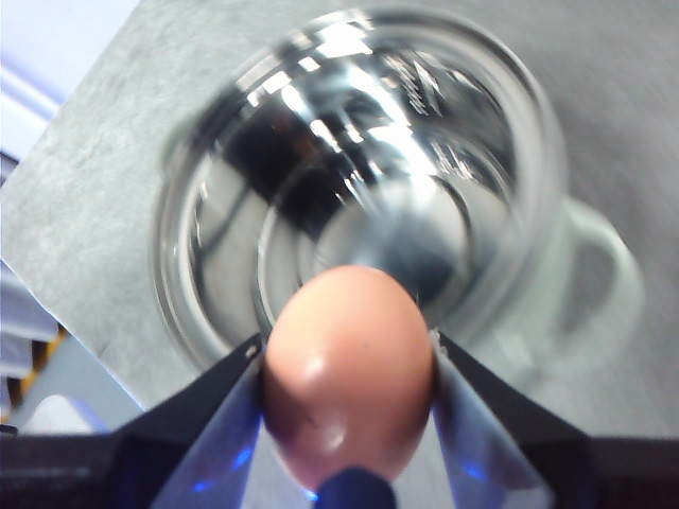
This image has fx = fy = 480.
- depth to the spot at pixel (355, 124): 34.6 cm
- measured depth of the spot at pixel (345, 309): 12.0 cm
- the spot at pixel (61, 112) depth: 67.9 cm
